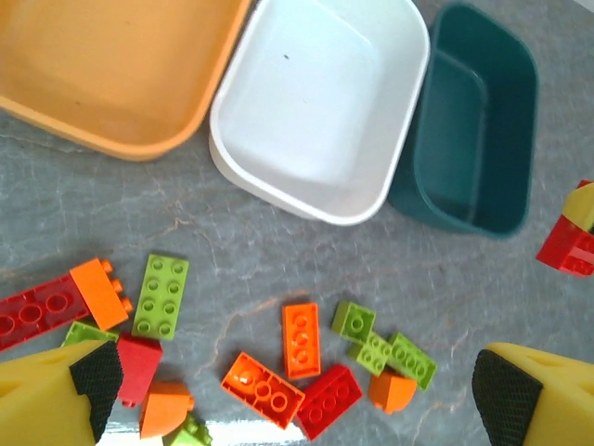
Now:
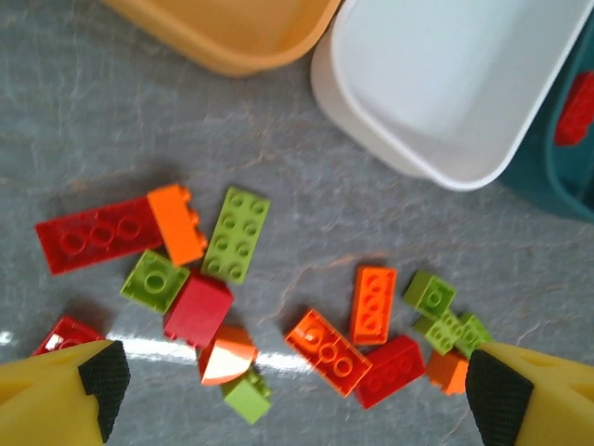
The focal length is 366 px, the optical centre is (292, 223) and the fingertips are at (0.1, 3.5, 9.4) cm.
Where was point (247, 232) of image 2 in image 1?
[170, 291]
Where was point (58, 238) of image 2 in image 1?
out of view
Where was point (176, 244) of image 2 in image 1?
[101, 311]
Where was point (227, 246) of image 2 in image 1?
[154, 306]
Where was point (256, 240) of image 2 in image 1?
[181, 296]
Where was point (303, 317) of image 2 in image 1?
[235, 360]
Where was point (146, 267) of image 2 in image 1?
[76, 337]
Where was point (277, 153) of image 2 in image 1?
[191, 218]
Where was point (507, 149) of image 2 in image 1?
[382, 185]
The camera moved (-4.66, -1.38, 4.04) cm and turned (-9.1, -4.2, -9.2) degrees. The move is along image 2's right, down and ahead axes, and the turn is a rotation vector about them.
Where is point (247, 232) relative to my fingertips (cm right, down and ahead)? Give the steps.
Match in image 1: (170, 291)
Lens distortion: small
With the camera's turn undone = (170, 291) rotated by (9.1, 4.2, 9.2) degrees = (196, 214)
Shift in x = 196 − 247 = -51 px
Pixels from centre = 196 − 292 = -96 px
Depth = (focal length × move right − pixels from centre × move ahead) / shift = (366 × (-4.66) − (-96) × 4.04) / (-51) = (-1705.56 − (-387.84)) / (-51) = -1317.72 / (-51) = 25.8 cm
Right of the camera = (x − centre x) × depth / focal length = (247 − 292) × 25.8 / 366 = -3.2 cm
Down from the camera = (y − centre y) × depth / focal length = (232 − 223) × 25.8 / 366 = 0.6 cm
Offset = (right, down, depth) − fingertips = (-3.2, 0.6, 25.8) − (0.1, 3.5, 9.4) = (-3.3, -2.9, 16.4) cm
Is that point where the fingertips would close? no
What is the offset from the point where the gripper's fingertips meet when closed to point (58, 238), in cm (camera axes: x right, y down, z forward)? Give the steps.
Match in image 1: out of view, so can't triangulate
Depth ≈ 21.2 cm
Right of the camera ≈ -13.7 cm
Down from the camera ≈ 0.8 cm
Offset = (right, down, depth) − fingertips = (-13.7, 0.8, 21.2) − (0.1, 3.5, 9.4) = (-13.8, -2.7, 11.8) cm
Is that point where the fingertips would close? no
